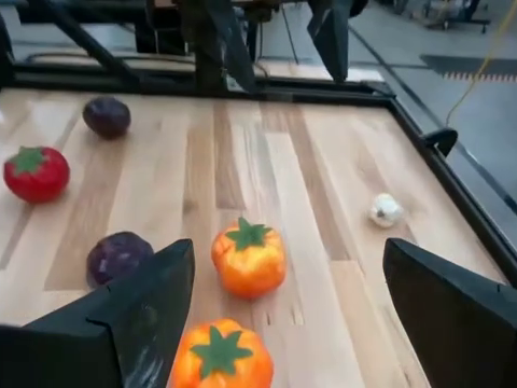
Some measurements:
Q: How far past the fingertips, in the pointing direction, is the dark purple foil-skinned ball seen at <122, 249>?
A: About 20.9 centimeters.
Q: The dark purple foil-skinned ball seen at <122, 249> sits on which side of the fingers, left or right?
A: Left.
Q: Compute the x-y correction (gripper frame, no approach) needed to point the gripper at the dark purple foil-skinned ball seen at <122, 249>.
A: 14.4 centimeters left / 11.4 centimeters down.
